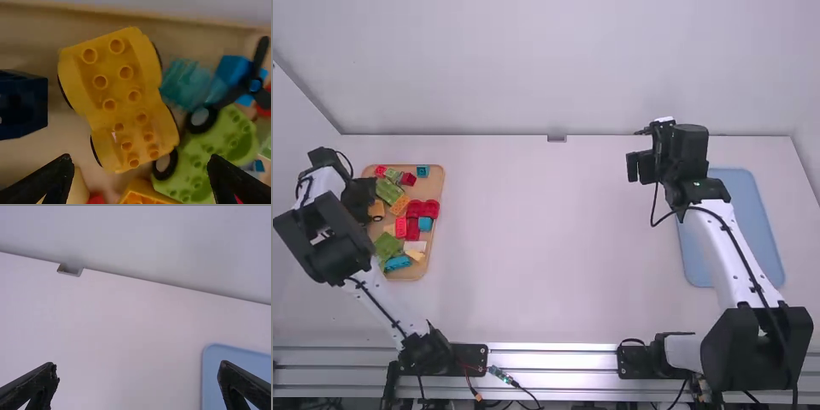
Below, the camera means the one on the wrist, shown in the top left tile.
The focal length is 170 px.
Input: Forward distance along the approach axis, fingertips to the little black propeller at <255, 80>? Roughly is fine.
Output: The forward offset of the little black propeller at <255, 80> from the gripper's fingertips along the gripper's pointing direction is 48 mm.
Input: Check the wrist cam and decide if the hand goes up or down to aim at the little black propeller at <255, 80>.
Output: In the camera picture, the jaws need to travel toward the little black propeller at <255, 80> by going up.
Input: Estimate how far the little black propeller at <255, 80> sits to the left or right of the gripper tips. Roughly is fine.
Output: The arm's lateral step to align the jaws with the little black propeller at <255, 80> is 87 mm right.
